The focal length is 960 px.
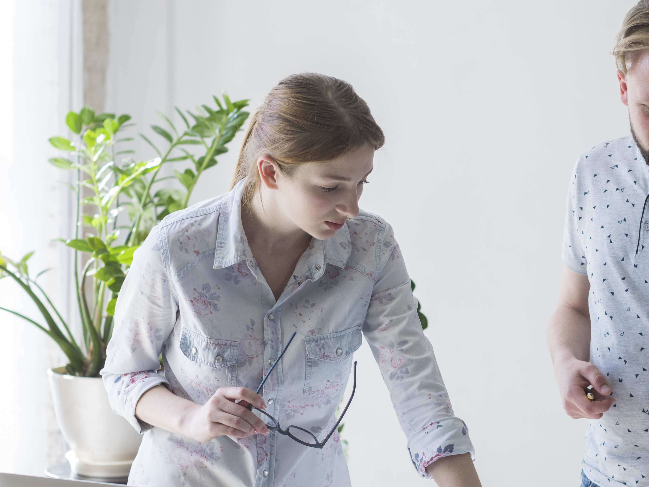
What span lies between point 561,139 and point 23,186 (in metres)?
2.07

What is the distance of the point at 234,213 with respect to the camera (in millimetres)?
1576

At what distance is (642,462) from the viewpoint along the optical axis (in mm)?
1586

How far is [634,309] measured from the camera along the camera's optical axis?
1600mm

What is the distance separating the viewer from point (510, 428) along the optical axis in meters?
3.96

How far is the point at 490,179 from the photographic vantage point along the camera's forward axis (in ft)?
13.0

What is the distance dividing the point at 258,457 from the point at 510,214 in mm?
2609

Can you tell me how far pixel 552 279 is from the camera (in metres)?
3.96

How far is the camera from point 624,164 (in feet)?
5.60

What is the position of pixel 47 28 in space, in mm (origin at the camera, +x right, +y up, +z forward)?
(-897, 699, 3333)

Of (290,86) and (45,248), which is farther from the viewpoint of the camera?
(45,248)

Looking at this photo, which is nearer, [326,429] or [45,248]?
[326,429]

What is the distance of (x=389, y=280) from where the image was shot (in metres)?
1.63

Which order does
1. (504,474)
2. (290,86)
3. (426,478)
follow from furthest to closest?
(504,474) > (426,478) > (290,86)

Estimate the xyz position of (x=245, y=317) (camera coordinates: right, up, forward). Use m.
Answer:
(-0.13, -0.12, 1.57)

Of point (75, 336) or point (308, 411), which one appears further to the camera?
point (75, 336)

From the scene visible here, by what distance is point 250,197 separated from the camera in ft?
5.26

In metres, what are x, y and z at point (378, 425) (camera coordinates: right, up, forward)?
(0.23, -0.78, 4.07)

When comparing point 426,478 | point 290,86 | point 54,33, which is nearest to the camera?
point 290,86

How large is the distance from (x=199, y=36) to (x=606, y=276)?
282cm

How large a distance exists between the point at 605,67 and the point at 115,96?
6.69 feet

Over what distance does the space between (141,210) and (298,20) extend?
5.12 feet

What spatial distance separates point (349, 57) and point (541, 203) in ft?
3.29
